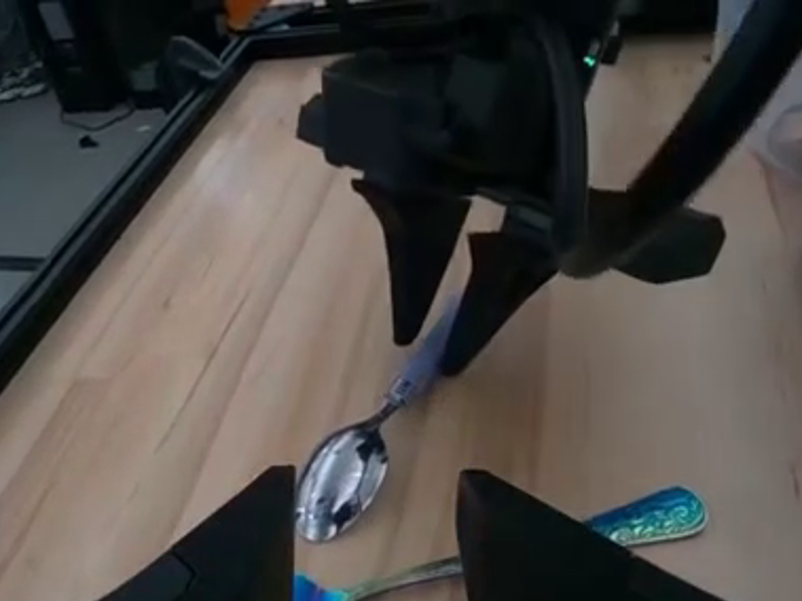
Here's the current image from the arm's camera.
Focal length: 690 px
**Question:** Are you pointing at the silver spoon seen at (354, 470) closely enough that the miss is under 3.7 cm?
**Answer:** No

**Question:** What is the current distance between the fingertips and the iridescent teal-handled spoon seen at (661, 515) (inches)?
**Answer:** 7.2 in

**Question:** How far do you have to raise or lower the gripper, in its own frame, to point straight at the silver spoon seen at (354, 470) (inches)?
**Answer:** Down 2.9 in

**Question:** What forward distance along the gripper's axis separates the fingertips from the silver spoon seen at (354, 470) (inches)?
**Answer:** 6.3 in

